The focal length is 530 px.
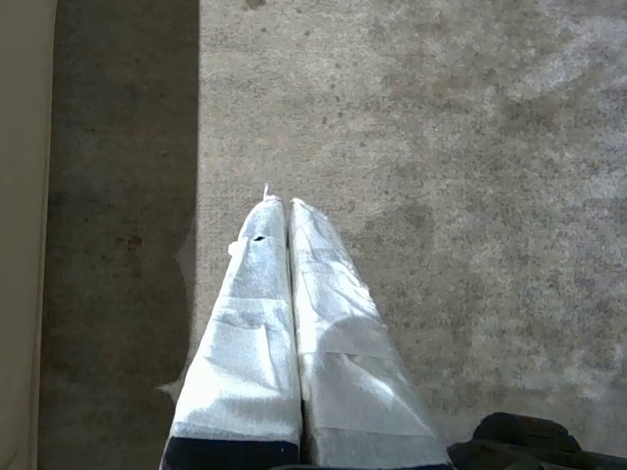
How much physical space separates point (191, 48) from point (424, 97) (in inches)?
11.62

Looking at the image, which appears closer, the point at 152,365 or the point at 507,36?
the point at 152,365

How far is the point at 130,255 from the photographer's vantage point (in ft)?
1.955

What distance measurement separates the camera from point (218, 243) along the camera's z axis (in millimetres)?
617

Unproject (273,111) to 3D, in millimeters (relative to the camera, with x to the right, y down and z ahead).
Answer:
(-52, -150, 648)

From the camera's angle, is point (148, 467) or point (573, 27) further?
point (573, 27)

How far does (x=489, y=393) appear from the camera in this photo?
0.663 meters

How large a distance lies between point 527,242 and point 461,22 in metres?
0.289

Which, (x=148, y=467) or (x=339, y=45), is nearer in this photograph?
(x=148, y=467)

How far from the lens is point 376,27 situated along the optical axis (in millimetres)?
684

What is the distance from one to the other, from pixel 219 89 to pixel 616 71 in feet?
1.661

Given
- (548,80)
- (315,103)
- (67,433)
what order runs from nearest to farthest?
(67,433), (315,103), (548,80)

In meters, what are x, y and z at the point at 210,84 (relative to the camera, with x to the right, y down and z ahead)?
(-0.128, -0.183, 0.636)

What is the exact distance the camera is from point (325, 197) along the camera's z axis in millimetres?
649

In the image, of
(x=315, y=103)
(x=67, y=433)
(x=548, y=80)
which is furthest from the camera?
(x=548, y=80)

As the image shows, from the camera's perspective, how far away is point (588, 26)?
2.413 ft

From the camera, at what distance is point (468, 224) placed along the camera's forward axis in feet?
2.227

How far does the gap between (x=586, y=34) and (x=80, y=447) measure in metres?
0.804

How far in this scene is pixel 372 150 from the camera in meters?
0.666

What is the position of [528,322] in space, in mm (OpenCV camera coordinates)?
(254, 107, 681)

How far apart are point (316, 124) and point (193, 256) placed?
220 millimetres

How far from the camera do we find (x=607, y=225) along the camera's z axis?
0.712m

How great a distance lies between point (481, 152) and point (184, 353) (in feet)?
1.434
